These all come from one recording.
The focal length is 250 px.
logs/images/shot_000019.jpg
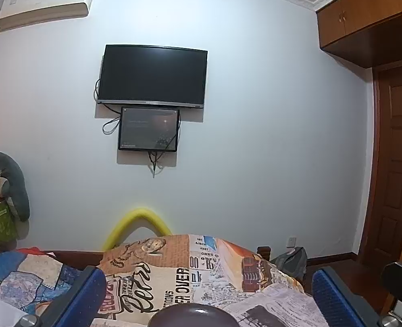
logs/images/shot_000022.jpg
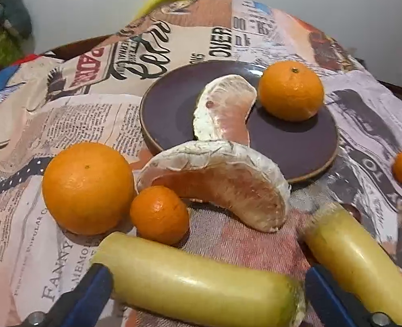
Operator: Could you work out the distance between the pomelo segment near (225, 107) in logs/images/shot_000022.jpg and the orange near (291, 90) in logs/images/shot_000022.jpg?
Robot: 0.06 m
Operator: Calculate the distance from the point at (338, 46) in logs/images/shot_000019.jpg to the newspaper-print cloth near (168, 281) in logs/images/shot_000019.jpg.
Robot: 2.23 m
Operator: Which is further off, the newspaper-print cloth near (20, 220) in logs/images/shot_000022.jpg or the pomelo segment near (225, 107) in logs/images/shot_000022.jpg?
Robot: The pomelo segment
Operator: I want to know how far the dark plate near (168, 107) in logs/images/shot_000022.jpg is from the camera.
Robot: 0.24 m
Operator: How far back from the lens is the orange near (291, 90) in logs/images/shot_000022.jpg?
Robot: 0.21 m
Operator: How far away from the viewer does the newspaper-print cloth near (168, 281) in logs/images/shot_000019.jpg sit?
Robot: 0.69 m
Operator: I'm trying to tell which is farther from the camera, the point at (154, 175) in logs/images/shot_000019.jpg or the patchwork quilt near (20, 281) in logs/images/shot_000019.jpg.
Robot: The point at (154, 175) in logs/images/shot_000019.jpg
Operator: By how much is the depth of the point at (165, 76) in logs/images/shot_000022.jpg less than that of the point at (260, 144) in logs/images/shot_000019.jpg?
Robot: 1.60 m
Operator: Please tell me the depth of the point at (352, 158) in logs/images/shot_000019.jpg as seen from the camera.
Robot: 2.09 m
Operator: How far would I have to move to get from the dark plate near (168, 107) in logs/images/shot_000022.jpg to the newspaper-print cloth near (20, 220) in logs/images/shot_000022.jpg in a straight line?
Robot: 0.17 m
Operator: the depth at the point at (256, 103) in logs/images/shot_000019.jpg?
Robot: 1.85 m
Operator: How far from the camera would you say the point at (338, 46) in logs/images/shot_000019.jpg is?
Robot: 1.79 m
